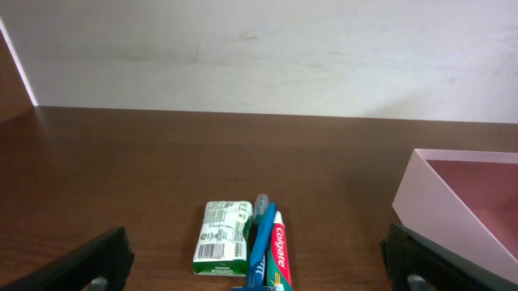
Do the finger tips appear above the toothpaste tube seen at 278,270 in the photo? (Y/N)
Y
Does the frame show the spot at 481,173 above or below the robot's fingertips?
above
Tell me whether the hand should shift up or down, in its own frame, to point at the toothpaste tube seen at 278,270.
down
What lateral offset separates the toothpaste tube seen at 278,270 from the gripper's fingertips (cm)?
1.7 to the right
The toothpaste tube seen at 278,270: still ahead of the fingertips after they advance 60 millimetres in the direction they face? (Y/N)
Y
